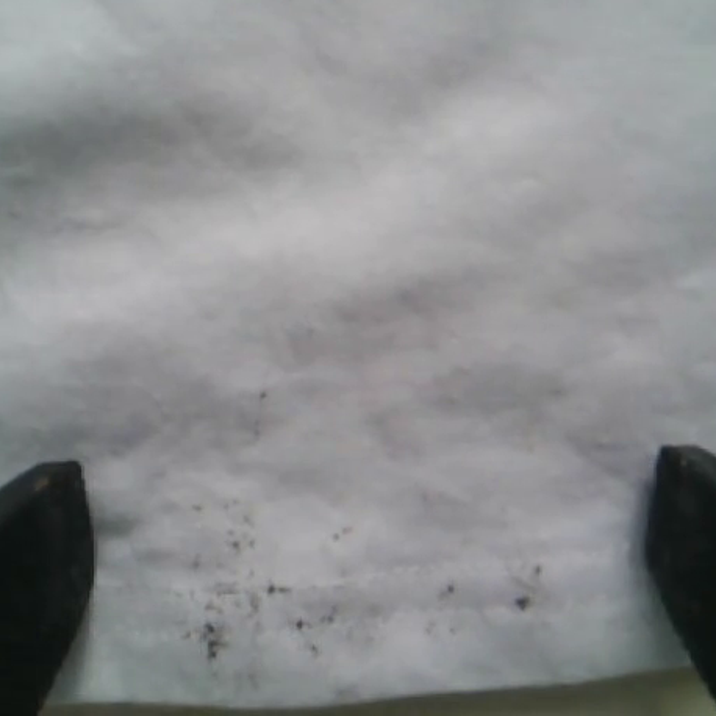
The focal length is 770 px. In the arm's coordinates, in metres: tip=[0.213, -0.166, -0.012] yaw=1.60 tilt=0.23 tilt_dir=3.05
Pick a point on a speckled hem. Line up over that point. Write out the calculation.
Speckled hem: at (330, 608)
Spot straight below the gripper: (368, 501)
Error right in the image ≈ -0.007 m
Error up in the image ≈ -0.018 m
Image right, in the arm's axes = (cos(yaw), sin(yaw)) = (cos(1.60), sin(1.60)) = (-0.029, 1.000)
Image up, in the arm's axes = (-sin(yaw), cos(yaw)) = (-1.000, -0.029)
Move = error right * image right + error up * image up = -0.007 * (-0.029, 1.000) + (-0.018) * (-1.000, -0.029) = (0.018, -0.006) m
Goal = tip + move = (0.213, -0.166) + (0.018, -0.006) = (0.231, -0.172) m
Length of the move = sqrt(0.018^2 + (-0.006)^2) = 0.019 m
Lined up before moving (within 0.02 m)? 0.019 < 0.02, so yes
